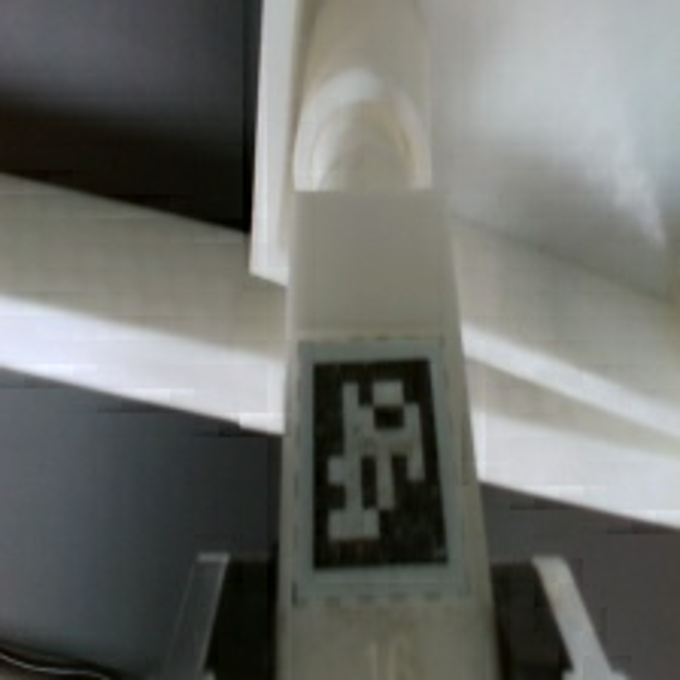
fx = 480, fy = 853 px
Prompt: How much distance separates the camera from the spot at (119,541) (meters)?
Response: The spot at (119,541) sits about 0.275 m away.

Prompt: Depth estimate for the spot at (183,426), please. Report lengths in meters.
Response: Close to 0.221 m.

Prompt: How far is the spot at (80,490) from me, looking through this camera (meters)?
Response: About 0.254 m from the camera.

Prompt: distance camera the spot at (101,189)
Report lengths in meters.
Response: Looks like 0.164 m.

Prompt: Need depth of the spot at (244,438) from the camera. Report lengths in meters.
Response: Maybe 0.221 m.

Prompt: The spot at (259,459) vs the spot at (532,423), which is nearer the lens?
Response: That would be the spot at (532,423).

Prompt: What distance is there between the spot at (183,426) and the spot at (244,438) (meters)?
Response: The distance is about 0.028 m.

